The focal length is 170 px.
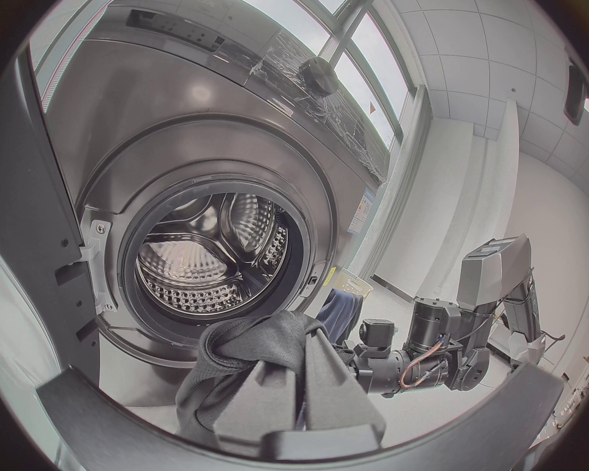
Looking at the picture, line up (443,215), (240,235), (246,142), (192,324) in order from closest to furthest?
(246,142)
(192,324)
(240,235)
(443,215)

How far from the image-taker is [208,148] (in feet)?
0.527

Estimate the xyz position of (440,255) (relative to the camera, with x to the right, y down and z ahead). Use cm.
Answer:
(192.5, 25.6, 172.4)

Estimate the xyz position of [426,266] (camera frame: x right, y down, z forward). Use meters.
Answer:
(1.680, 0.399, 1.740)

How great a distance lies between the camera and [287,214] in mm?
280

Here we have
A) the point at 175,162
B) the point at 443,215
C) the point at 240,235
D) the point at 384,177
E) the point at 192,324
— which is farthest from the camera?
the point at 443,215

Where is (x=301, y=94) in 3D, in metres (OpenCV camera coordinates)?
(0.009, -0.184, 0.176)

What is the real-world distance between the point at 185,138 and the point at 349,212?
1.046 ft

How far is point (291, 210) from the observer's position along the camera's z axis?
25.8cm

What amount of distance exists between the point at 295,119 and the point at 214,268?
51.6 cm

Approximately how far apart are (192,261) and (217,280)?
0.118m

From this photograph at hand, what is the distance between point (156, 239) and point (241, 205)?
0.275 meters

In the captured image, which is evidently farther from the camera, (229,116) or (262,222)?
(262,222)

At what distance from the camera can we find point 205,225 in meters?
0.458

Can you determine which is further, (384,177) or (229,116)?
(384,177)

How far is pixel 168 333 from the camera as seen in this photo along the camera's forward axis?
211 millimetres

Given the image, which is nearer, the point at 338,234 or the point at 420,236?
the point at 338,234

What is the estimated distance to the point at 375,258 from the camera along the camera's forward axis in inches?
78.13

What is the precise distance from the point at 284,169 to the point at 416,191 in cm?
243.6

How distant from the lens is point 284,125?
0.189 metres

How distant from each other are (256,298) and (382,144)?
0.480m

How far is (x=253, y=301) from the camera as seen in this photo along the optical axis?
0.385m

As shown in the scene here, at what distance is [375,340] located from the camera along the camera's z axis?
0.518ft
